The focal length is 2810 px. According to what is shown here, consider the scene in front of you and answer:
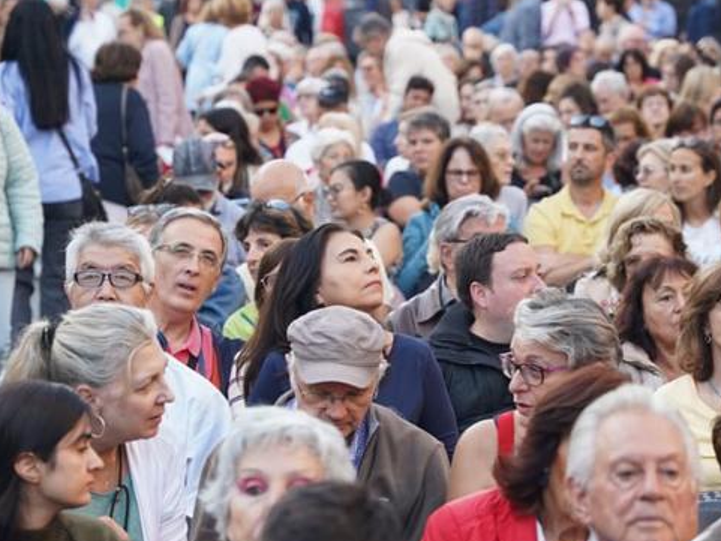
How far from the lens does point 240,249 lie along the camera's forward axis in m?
11.9

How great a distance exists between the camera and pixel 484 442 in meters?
7.46

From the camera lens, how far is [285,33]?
1047 inches

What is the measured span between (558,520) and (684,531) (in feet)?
3.31

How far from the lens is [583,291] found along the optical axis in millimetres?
10286

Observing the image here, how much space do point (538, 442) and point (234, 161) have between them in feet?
24.6

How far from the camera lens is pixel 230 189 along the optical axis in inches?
542

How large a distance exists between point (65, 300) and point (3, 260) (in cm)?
203

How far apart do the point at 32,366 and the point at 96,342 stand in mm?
198

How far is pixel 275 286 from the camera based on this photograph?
8636 mm

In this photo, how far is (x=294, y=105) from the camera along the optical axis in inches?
829

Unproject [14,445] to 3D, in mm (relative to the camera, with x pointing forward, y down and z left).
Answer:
(6078, 378, 745)

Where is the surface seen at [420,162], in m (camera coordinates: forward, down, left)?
(14.74, -0.56, -0.31)

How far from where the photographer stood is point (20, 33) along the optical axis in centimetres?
1419

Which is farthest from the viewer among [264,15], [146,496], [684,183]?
[264,15]

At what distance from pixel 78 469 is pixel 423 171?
27.9 ft

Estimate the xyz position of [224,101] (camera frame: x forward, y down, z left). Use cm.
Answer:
(1657, -99, 80)

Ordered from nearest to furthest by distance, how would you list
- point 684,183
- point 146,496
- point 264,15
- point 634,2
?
1. point 146,496
2. point 684,183
3. point 264,15
4. point 634,2

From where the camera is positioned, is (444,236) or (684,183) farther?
(684,183)

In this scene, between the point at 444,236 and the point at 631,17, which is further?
the point at 631,17

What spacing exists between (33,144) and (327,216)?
1.87 m

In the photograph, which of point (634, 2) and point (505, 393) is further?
point (634, 2)

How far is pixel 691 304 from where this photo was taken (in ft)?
27.5
